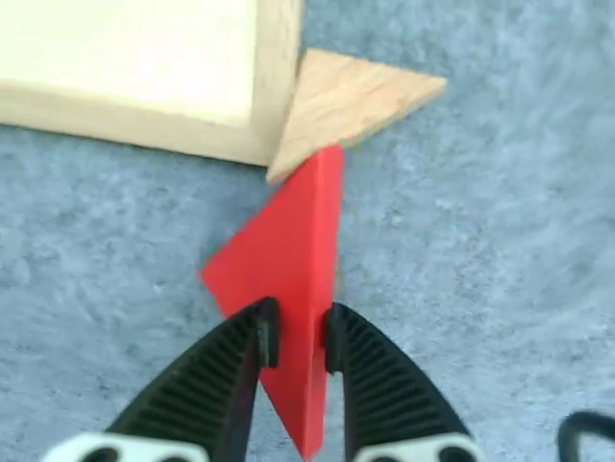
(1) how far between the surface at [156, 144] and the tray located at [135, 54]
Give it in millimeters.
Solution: Just about 21 mm.
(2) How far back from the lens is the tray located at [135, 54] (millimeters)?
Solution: 104 mm or so.
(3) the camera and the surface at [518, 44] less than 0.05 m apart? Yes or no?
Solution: No
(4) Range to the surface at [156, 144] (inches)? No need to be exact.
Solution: About 4 in.
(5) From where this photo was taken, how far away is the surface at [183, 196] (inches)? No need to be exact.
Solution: Its depth is about 5 in.
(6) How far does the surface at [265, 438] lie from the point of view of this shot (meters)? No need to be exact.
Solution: The surface at [265, 438] sits about 0.19 m away.
